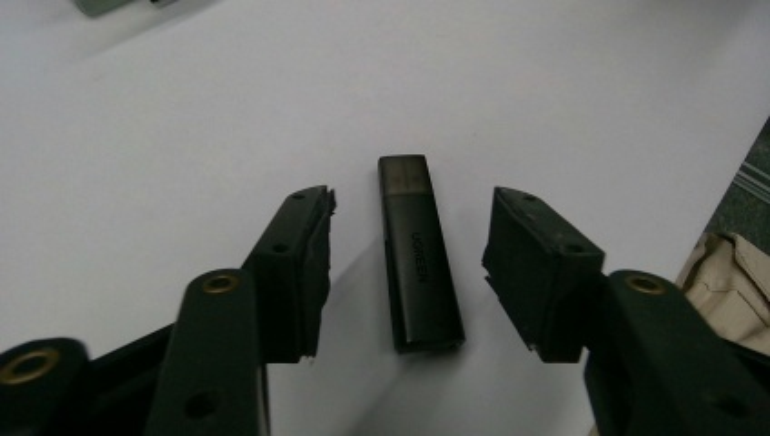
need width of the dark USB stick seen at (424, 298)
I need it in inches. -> 0.6 in
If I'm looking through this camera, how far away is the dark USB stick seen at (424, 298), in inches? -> 4.1 in
